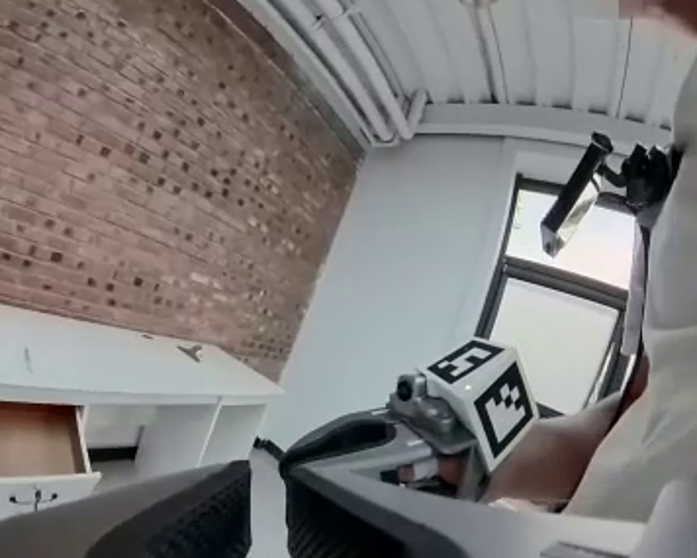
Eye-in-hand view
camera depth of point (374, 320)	211 cm.
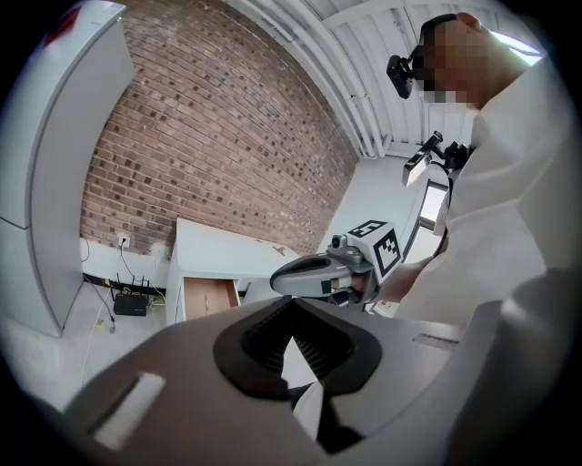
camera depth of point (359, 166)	216 cm.
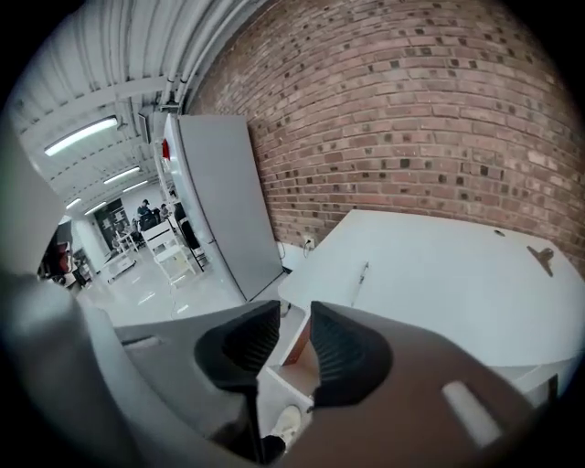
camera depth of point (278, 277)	144 cm.
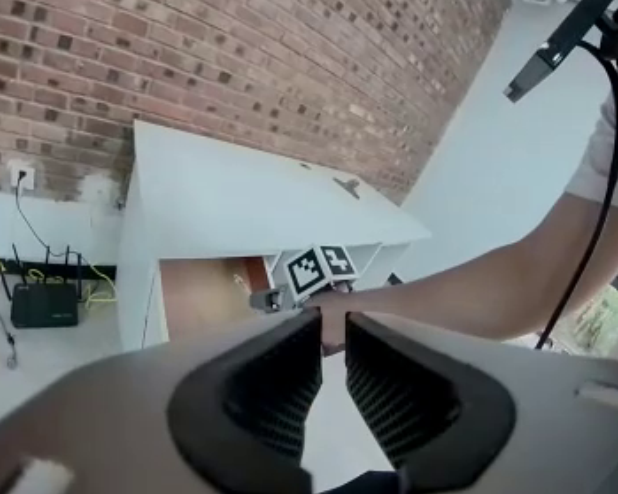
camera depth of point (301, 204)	88 cm.
